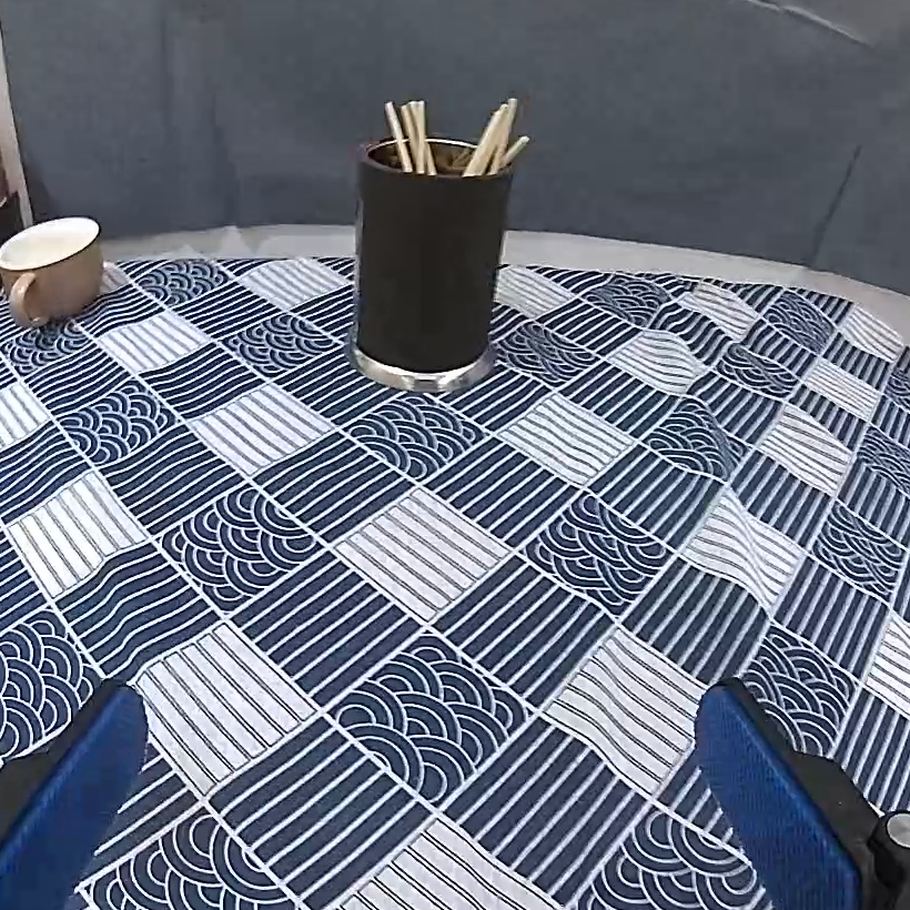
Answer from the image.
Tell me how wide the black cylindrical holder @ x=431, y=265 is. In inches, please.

roughly 4 in

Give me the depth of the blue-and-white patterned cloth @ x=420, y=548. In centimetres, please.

roughly 39 cm

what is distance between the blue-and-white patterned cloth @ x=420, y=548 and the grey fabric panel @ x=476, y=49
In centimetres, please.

roughly 48 cm

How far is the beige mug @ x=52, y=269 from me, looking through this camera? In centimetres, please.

roughly 49 cm

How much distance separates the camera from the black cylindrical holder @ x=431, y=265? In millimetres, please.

roughly 435 mm

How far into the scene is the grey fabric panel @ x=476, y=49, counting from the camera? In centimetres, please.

roughly 54 cm

